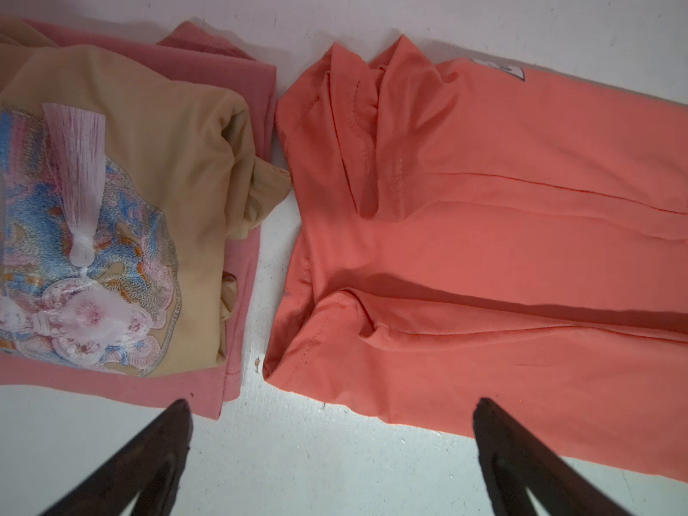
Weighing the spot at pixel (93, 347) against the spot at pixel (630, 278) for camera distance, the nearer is the spot at pixel (93, 347).
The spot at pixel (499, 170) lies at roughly 19.6 centimetres from the camera.
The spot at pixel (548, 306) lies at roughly 21.4 centimetres from the camera.
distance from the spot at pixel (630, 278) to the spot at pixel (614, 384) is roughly 7.5 centimetres
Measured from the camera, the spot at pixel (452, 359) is 21.6 centimetres away.
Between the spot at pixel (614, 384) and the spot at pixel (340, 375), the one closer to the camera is the spot at pixel (340, 375).
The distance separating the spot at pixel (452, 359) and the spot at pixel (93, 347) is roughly 22.6 centimetres.
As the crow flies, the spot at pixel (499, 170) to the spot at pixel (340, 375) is 16.6 centimetres.
